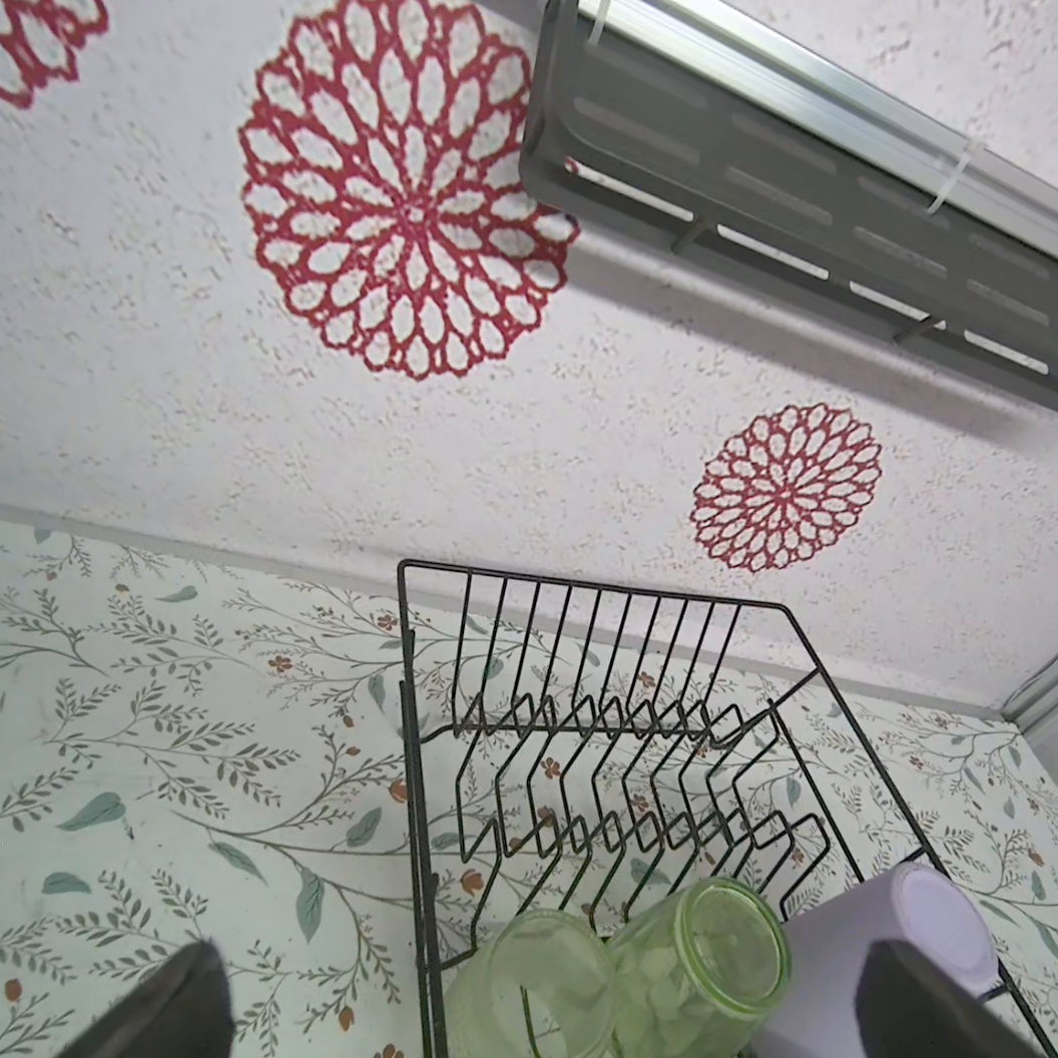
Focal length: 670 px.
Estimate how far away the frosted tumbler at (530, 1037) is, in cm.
27.6
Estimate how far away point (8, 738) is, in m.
0.393
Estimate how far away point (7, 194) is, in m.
0.398
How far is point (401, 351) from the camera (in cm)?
48.6
